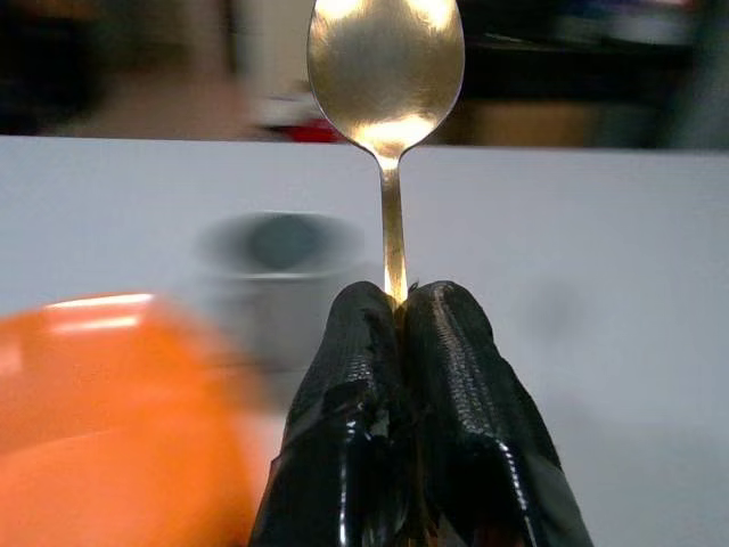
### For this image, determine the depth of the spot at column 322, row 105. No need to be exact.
~123 mm.

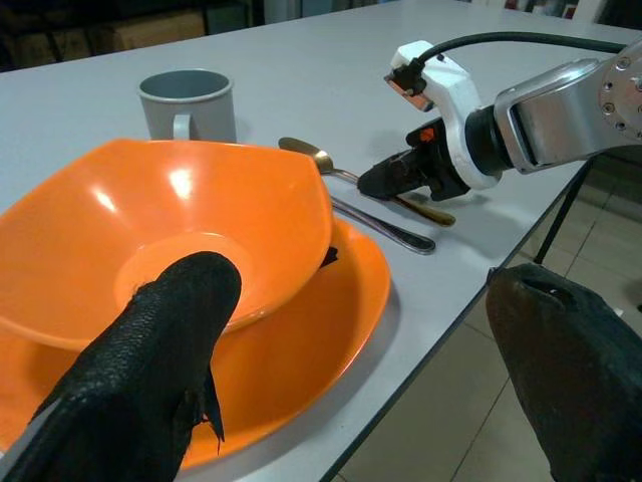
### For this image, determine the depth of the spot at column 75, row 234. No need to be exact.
~245 mm.

